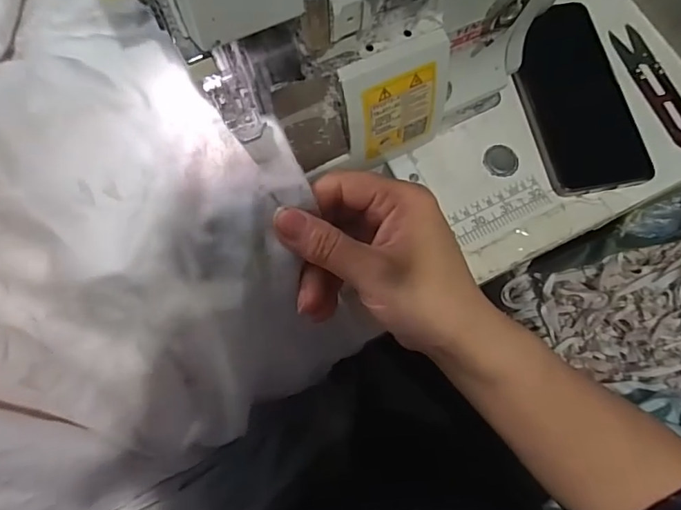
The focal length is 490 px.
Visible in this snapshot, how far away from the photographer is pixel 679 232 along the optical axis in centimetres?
43.2

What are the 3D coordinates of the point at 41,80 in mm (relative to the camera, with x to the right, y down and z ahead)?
(-147, -87, 236)

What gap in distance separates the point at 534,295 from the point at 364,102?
58.8cm

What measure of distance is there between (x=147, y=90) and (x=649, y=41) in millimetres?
404

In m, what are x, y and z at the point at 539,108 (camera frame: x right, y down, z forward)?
(0.177, -0.132, 0.428)

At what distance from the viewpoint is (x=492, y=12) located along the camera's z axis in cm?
29.4

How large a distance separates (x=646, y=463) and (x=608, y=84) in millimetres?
277

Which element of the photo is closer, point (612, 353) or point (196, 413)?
point (196, 413)

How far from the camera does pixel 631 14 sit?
1.354 feet

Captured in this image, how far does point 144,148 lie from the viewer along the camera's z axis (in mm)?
247

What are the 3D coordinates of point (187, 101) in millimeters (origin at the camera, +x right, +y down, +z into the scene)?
(-80, -82, 253)

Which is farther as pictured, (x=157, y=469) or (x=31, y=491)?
(x=157, y=469)

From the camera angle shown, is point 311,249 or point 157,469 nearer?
point 311,249

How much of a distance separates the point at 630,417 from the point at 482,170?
187mm

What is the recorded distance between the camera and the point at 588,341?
0.735 metres

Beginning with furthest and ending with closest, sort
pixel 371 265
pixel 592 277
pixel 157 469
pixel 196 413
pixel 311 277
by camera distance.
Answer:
pixel 592 277 → pixel 157 469 → pixel 196 413 → pixel 311 277 → pixel 371 265

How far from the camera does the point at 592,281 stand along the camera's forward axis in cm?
71.4

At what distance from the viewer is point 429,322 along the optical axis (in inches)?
9.42

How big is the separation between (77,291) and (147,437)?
0.098 metres

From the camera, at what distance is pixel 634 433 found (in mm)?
297

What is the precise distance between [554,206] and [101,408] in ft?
1.066

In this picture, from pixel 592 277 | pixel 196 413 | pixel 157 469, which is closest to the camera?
pixel 196 413

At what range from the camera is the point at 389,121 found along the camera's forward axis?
0.997 ft
